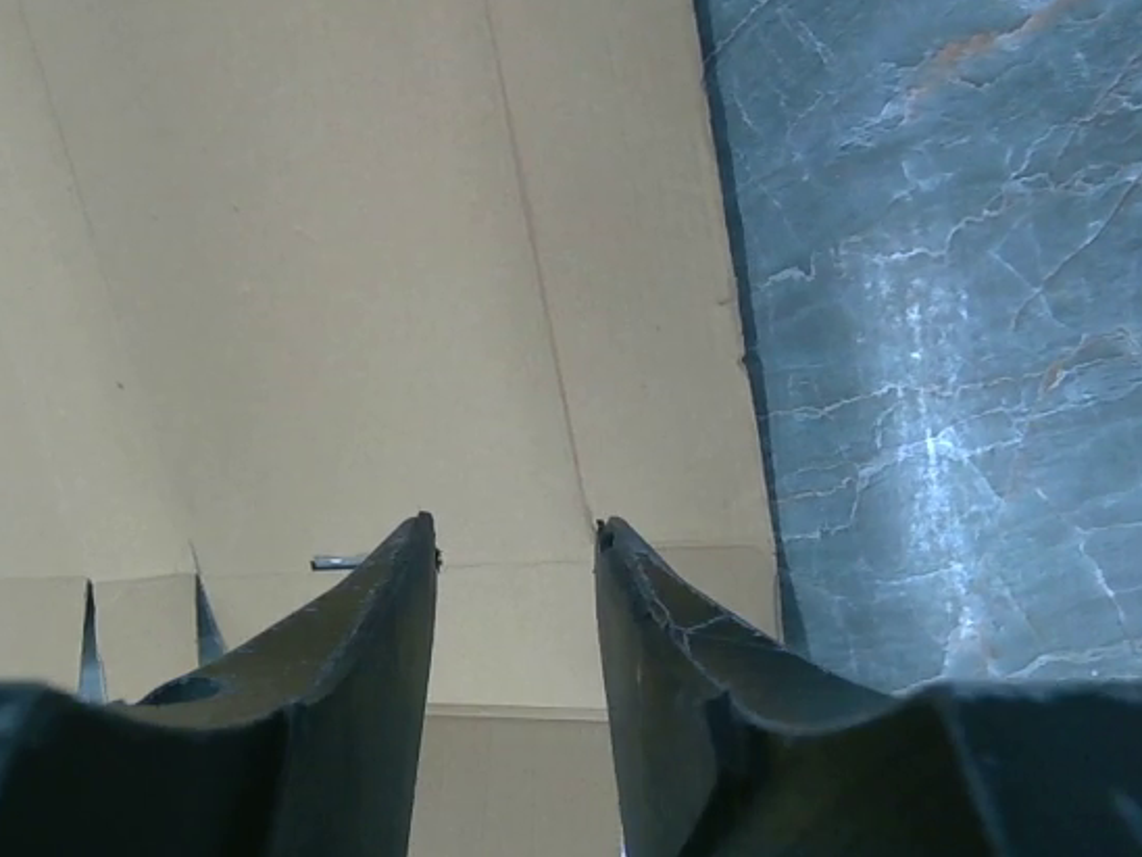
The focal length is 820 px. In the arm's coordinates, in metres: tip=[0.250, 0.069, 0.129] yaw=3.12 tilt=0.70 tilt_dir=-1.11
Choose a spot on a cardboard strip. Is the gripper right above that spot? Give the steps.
Cardboard strip: pixel (11, 630)
Spot straight below the gripper: (652, 400)
Gap right in the image ~ -0.317 m
Gap up in the image ~ -0.145 m
Image right, in the arm's axes = (cos(yaw), sin(yaw)) = (cos(3.12), sin(3.12)) = (-1.000, 0.022)
Image up, in the arm's axes = (-sin(yaw), cos(yaw)) = (-0.022, -1.000)
Move = gap right * image right + gap up * image up = -0.317 * (-1.000, 0.022) + (-0.145) * (-0.022, -1.000) = (0.320, 0.138) m
New position = tip + move = (0.250, 0.069) + (0.320, 0.138) = (0.570, 0.207) m
Length of the move = sqrt(0.320**2 + 0.138**2) = 0.348 m
Lined up (within 0.02 m)? 0.348 >= 0.02, so no
